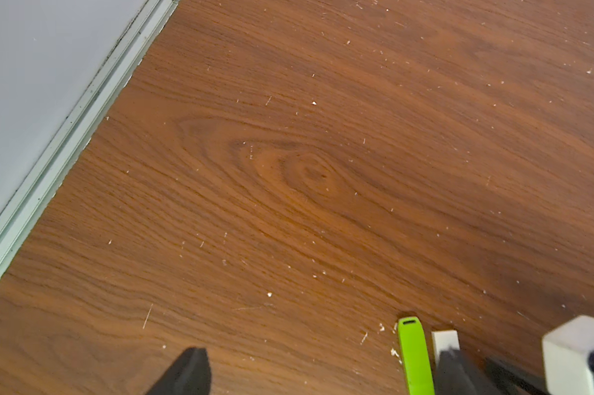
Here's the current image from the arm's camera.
Are my fingertips within 0.3 m of the green usb flash drive?
A. No
B. Yes
B
